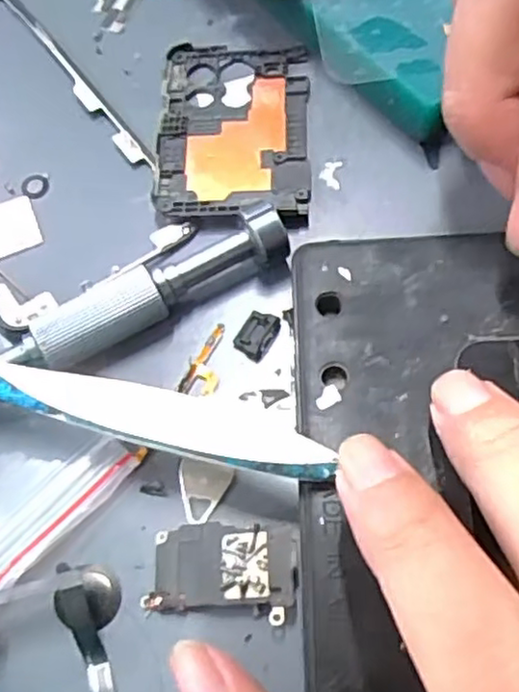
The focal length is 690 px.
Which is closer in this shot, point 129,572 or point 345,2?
point 129,572

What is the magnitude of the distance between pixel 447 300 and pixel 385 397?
3.1 centimetres

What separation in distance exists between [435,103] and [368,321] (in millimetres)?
73

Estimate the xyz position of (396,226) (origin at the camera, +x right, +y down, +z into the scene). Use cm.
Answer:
(4.1, -3.5, 20.7)

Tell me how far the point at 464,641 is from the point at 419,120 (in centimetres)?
15.9

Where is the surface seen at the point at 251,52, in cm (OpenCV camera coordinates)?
(-0.3, -9.8, 23.7)

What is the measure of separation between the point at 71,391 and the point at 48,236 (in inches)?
2.61

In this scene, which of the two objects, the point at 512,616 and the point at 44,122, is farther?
the point at 44,122

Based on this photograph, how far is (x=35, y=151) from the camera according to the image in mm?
227

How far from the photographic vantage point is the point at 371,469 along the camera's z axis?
0.125 meters

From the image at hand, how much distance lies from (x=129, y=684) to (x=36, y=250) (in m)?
0.127

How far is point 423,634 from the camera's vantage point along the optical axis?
0.325 feet

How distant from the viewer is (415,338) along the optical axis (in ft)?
0.560

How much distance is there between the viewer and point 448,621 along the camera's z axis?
0.319 feet

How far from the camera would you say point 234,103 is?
23.0 cm

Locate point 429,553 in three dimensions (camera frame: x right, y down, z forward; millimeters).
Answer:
(26, 32, 105)

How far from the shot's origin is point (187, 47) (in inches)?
9.37

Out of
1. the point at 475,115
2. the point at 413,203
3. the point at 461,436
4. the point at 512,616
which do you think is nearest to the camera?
the point at 512,616

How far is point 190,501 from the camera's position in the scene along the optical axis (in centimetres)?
17.2

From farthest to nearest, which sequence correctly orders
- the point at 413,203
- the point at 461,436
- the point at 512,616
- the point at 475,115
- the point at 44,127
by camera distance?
1. the point at 44,127
2. the point at 413,203
3. the point at 475,115
4. the point at 461,436
5. the point at 512,616

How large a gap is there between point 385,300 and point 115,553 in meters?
0.093

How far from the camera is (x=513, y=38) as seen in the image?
0.148 m

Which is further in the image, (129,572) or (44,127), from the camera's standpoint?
(44,127)
